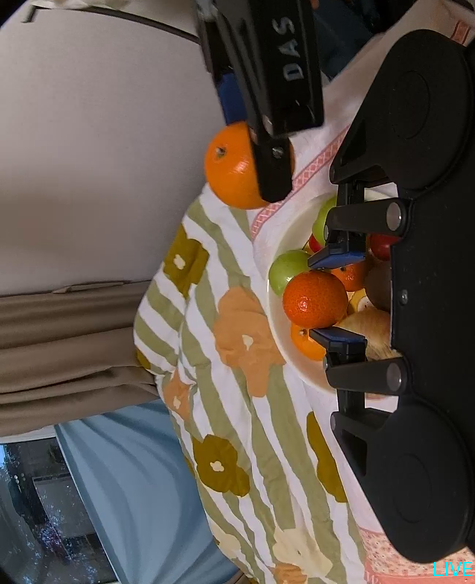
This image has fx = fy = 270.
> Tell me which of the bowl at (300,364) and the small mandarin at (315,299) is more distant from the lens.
My answer is the bowl.
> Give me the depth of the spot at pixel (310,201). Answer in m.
Close to 0.255m.
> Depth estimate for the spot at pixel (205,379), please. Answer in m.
Roughly 0.772m.
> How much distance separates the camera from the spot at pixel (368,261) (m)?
About 0.222m.
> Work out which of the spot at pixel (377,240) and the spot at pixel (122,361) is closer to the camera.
I'd say the spot at pixel (377,240).
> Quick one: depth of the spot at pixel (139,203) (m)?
The depth is 0.939m.
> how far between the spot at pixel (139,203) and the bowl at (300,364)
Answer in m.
0.924m or so.
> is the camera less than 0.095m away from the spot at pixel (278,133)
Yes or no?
Yes
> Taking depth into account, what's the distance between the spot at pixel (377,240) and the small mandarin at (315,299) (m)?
Approximately 0.113m.
